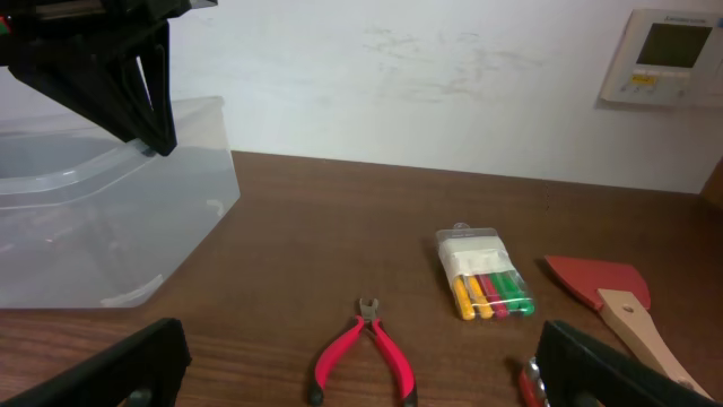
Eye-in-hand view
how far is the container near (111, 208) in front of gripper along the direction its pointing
12.3 cm.
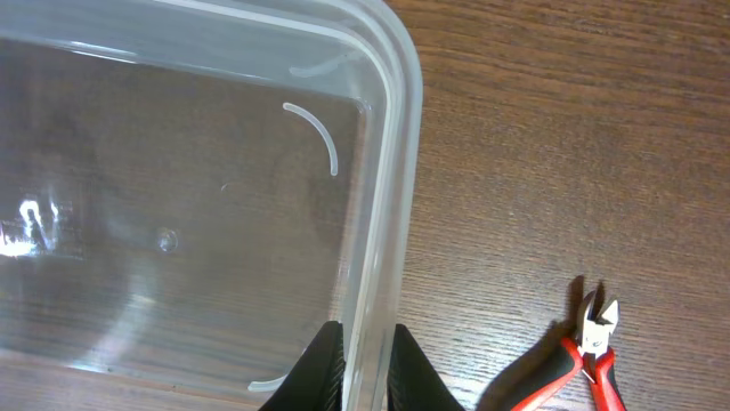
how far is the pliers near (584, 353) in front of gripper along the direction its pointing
6.2 cm.
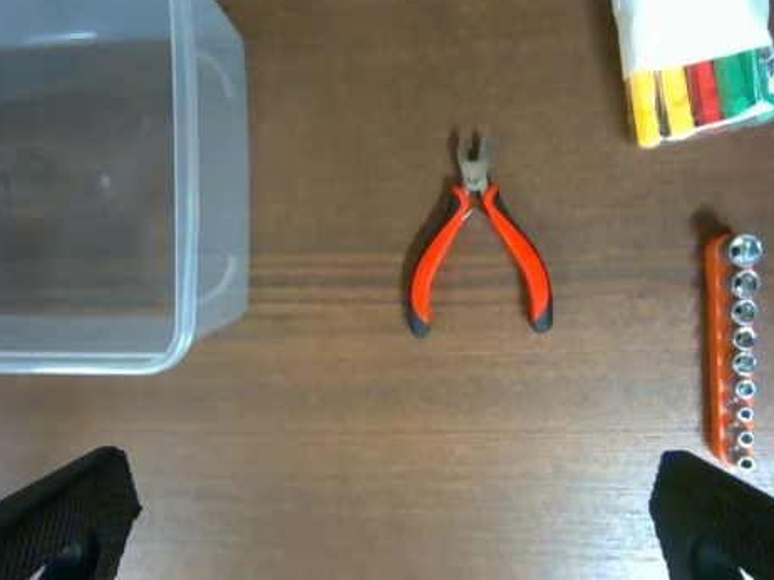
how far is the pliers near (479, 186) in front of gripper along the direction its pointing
21.1 cm.
